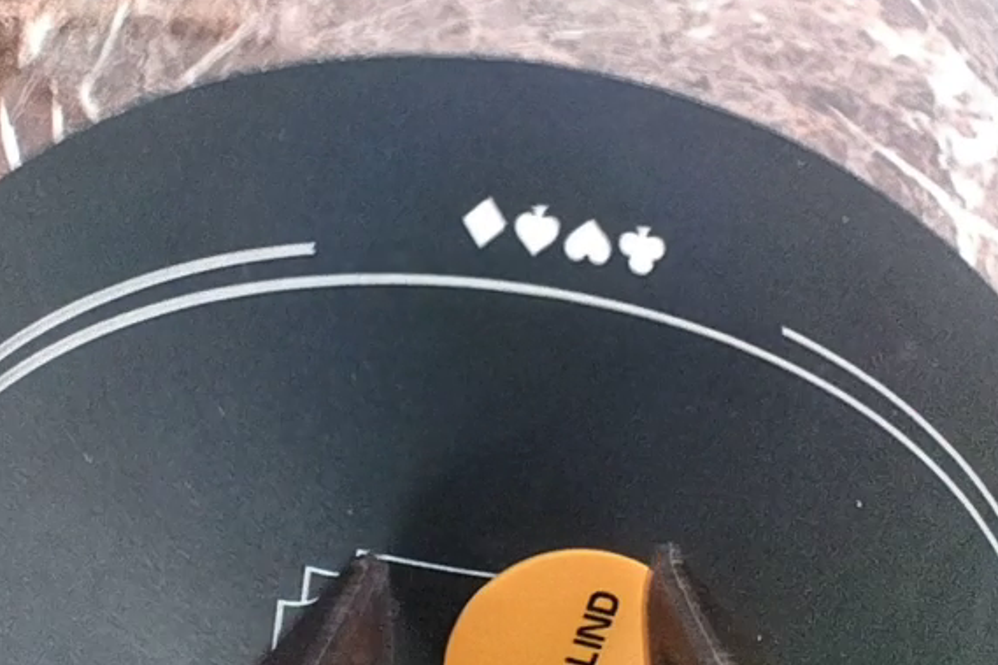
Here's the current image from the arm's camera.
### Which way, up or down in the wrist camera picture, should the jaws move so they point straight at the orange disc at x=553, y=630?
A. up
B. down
B. down

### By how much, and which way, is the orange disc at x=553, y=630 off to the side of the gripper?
0.7 centimeters to the right

